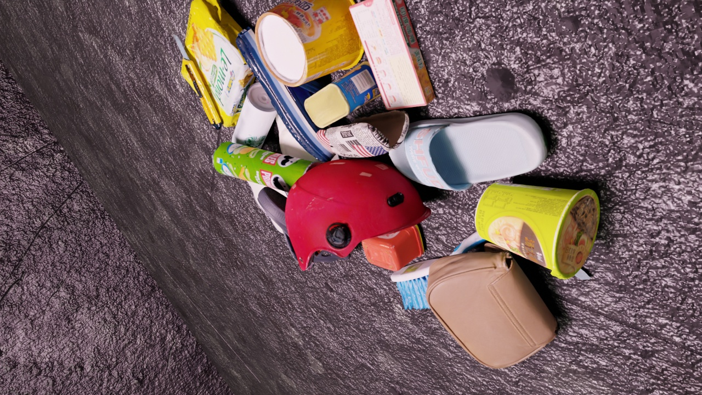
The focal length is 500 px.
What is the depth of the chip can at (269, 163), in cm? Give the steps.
Edges: (212, 155), (300, 177)
True size parallel to the image plane ≈ 17.3 cm
Size in pixels = √((300 − 212)² + (177 − 155)²) = 91 px
Distance from the camera = focal length × true size ÷ size in pixels = 500 × 17.3 ÷ 91 = 95.1 cm
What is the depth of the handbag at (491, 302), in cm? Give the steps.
Edges: (449, 255), (520, 361)
True size parallel to the image plane ≈ 19.3 cm
Size in pixels = √((520 − 449)² + (361 − 255)²) = 128 px
Distance from the camera = focal length × true size ÷ size in pixels = 500 × 19.3 ÷ 128 = 75.4 cm
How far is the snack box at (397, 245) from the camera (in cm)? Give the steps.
Edges: (366, 259), (423, 242)
True size parallel to the image plane ≈ 10.6 cm
Size in pixels = √((423 − 366)² + (259 − 242)²) = 59 px
Distance from the camera = focal length × true size ÷ size in pixels = 500 × 10.6 ÷ 59 = 89.8 cm
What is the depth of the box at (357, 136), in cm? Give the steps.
Edges: (319, 141), (409, 118)
True size parallel to the image plane ≈ 13.9 cm
Size in pixels = √((409 − 319)² + (141 − 118)²) = 93 px
Distance from the camera = focal length × true size ÷ size in pixels = 500 × 13.9 ÷ 93 = 74.7 cm
